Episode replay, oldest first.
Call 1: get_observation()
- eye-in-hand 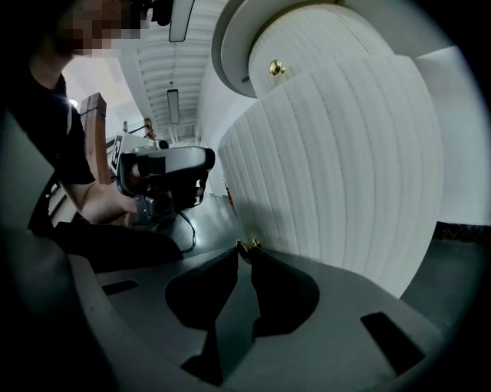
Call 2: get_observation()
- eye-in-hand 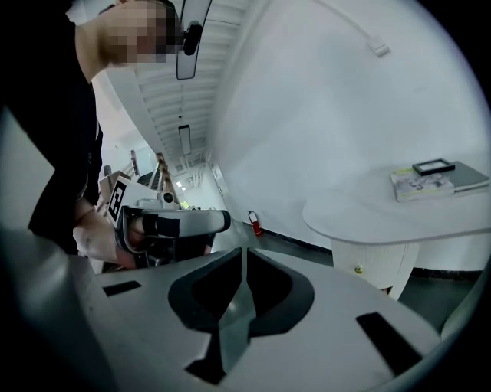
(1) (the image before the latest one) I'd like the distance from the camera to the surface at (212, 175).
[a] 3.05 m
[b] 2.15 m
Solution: a
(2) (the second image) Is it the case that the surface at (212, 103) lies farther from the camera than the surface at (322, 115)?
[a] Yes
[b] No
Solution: a
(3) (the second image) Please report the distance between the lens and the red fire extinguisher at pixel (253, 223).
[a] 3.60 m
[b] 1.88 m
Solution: b
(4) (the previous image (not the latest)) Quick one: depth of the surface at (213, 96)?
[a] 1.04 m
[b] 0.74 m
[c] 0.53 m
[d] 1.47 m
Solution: d
